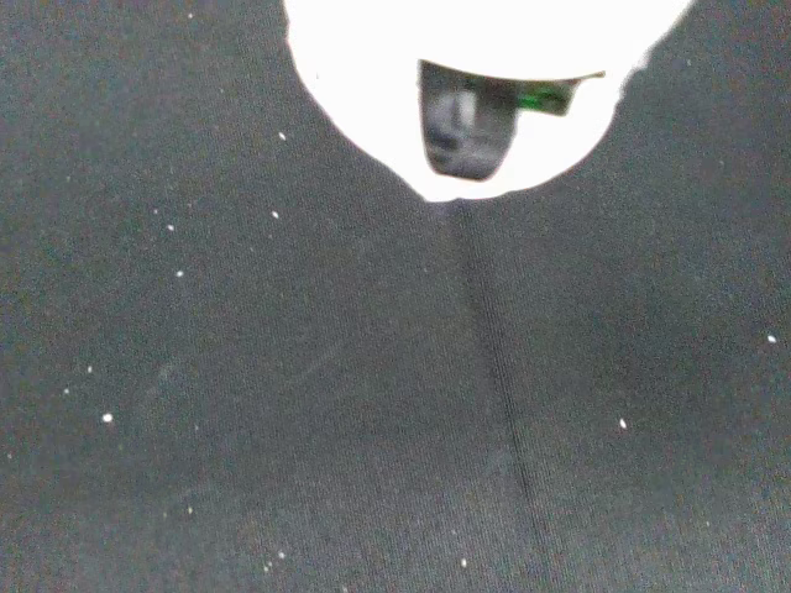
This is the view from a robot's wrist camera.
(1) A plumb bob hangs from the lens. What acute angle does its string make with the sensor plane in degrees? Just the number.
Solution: 85
